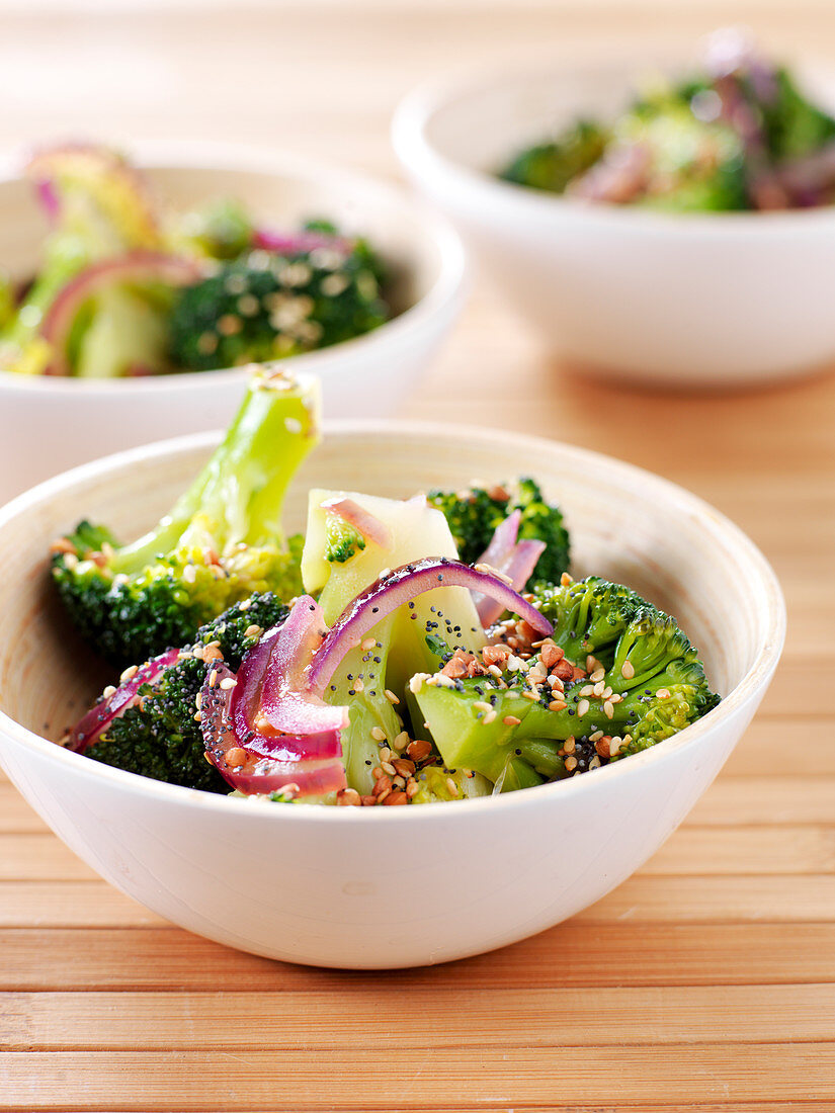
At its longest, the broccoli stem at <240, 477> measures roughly 5.4 centimetres.
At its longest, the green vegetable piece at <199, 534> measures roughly 6.9 centimetres.
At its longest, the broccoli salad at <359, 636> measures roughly 11.9 centimetres.
